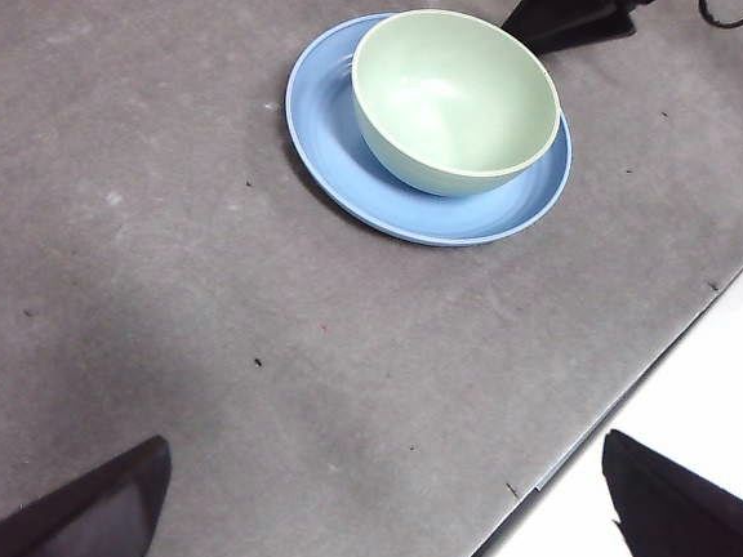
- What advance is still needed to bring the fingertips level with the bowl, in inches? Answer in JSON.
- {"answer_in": 13.7}
